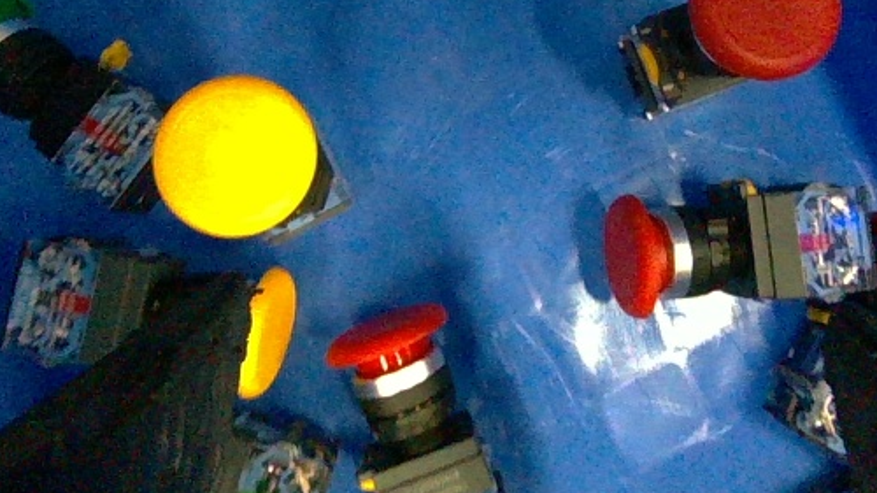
- Which horizontal direction in the frame leads the red button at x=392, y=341 to the yellow cap at x=235, y=139?
= left
- To get the red button to the yellow cap at x=235, y=139, which way does it have to go in the frame: down or up?
= up
- Would you say the red button is wider than 3 cm? (yes/no)
= no
